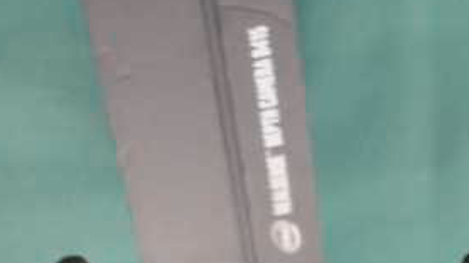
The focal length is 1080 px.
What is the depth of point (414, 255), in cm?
44.4
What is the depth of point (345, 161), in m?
0.414
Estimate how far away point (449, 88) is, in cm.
40.5
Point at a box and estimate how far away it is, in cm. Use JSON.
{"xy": [191, 64], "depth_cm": 28.6}
